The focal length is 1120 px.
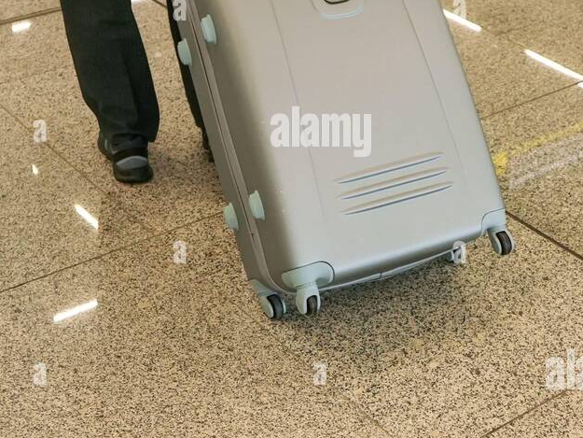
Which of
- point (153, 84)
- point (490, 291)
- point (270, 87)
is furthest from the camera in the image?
point (153, 84)

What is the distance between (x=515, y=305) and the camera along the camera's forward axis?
8.43 feet

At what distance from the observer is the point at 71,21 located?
285 cm

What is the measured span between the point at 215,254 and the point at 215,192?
0.29m

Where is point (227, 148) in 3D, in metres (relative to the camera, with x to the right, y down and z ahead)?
(-0.14, -0.15, 2.35)

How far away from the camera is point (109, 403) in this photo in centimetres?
229

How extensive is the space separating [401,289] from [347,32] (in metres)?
0.67

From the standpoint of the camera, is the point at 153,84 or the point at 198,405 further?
the point at 153,84

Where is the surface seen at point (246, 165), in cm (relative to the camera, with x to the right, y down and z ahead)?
(-9, -11, 228)

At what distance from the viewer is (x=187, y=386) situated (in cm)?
233

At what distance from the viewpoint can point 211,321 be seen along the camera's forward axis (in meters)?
2.52

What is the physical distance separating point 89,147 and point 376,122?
3.83 feet

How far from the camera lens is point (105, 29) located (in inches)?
112

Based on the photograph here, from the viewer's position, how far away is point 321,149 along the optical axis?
2.24 metres

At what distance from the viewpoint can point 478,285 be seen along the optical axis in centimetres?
264

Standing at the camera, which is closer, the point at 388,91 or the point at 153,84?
the point at 388,91

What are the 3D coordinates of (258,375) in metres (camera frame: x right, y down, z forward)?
(-0.07, 0.33, 2.36)

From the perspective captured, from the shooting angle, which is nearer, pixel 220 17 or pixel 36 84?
pixel 220 17

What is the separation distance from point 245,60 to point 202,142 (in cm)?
95

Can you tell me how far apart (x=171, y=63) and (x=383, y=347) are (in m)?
1.55

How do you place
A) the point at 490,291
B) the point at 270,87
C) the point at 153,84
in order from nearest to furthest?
the point at 270,87 < the point at 490,291 < the point at 153,84

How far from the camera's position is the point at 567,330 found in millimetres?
2479

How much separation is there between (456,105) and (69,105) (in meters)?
1.44
